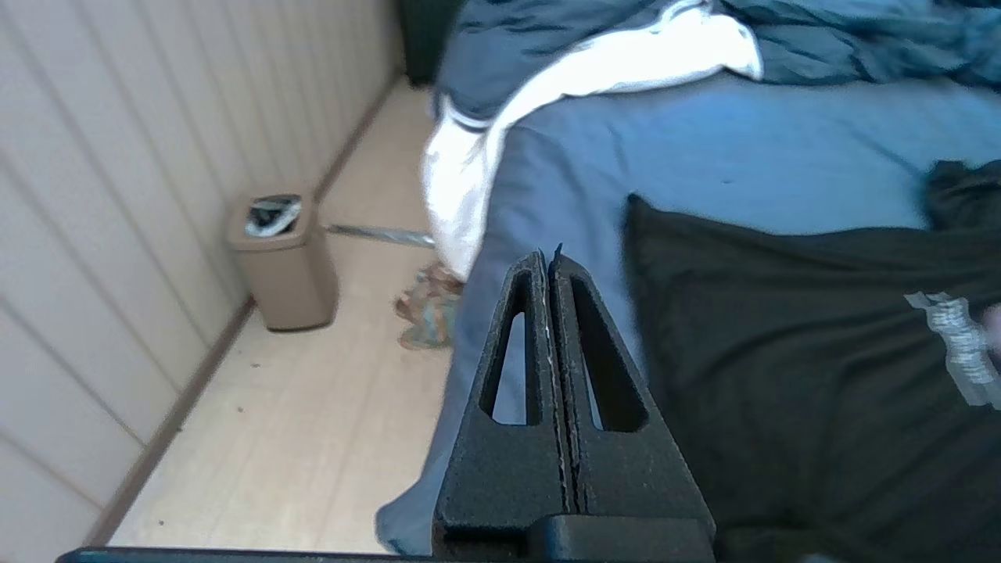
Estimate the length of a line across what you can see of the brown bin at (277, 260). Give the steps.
Physical size ≈ 18.5 cm
Edges: (243, 270), (327, 248)
Apparent size = √((327 − 243)² + (270 − 248)²) = 87 px
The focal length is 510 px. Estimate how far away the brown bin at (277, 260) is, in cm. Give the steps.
Depth = focal length × physical size ÷ apparent size = 510 × 18.5 ÷ 87 = 108.4 cm
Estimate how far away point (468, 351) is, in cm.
55.2
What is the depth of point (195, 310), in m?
1.108
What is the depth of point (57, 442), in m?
0.839
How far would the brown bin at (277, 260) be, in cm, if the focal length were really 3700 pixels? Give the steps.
Depth = focal length × physical size ÷ apparent size = 3700 × 18.5 ÷ 87 = 786.8 cm
